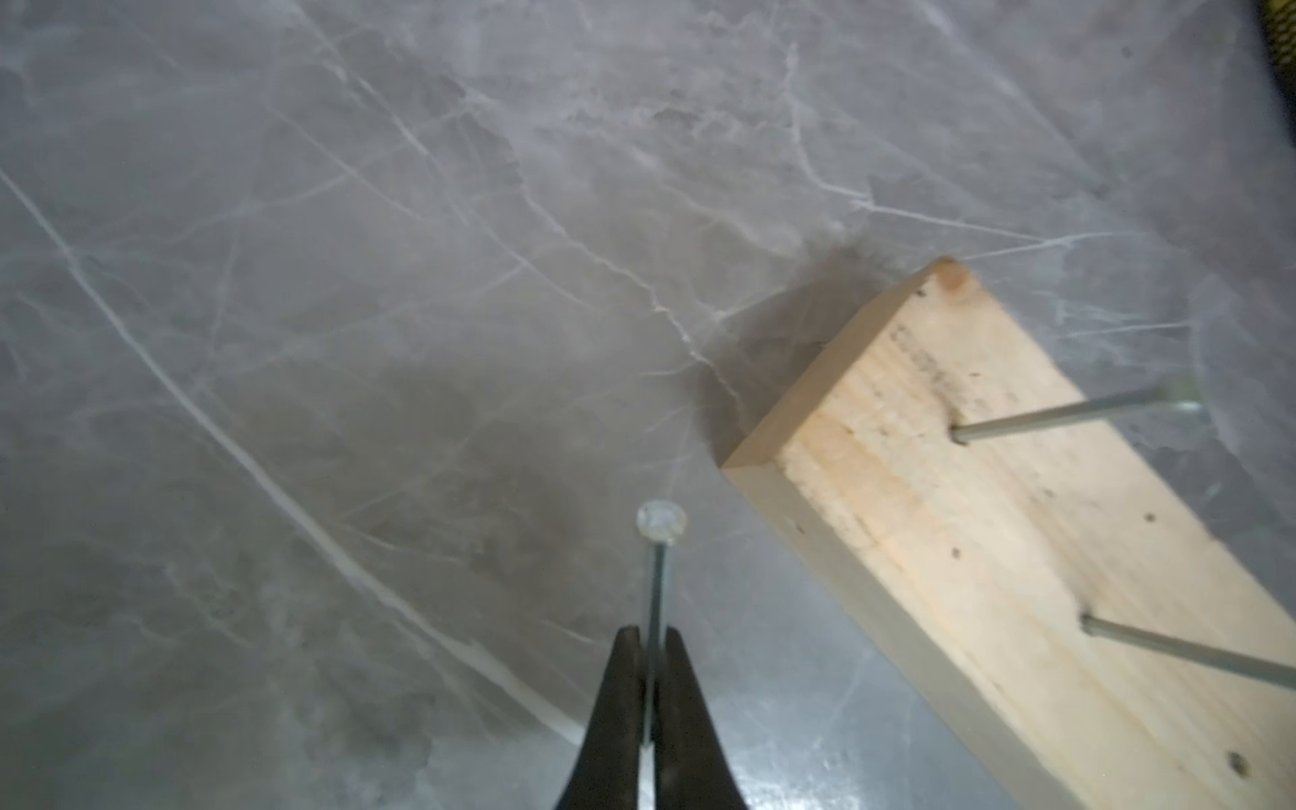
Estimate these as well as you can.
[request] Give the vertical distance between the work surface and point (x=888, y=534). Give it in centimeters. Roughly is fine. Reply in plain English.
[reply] It's 4cm up.
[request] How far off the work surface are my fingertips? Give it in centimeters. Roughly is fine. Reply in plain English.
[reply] The tips are 4cm up.
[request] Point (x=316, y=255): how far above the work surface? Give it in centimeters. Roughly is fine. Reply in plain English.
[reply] It's 0cm up.
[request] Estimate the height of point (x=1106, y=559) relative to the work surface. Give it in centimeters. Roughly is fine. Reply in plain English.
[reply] Its height is 4cm.
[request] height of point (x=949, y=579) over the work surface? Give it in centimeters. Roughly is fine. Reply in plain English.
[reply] Its height is 4cm.
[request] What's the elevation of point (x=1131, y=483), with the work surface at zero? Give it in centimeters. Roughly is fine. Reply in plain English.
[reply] It's 4cm up.
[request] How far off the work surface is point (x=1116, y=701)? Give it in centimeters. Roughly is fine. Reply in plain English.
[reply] Its height is 4cm.
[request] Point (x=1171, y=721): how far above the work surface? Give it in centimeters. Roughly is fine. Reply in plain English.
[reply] It's 4cm up.
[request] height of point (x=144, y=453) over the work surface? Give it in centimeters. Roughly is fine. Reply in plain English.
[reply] It's 0cm up.
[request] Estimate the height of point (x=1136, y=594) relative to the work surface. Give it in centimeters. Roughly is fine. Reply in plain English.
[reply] Its height is 4cm.
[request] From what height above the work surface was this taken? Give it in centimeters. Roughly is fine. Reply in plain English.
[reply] The camera is at 14cm.
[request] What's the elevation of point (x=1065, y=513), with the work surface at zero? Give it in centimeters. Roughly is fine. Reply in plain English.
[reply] It's 4cm up.
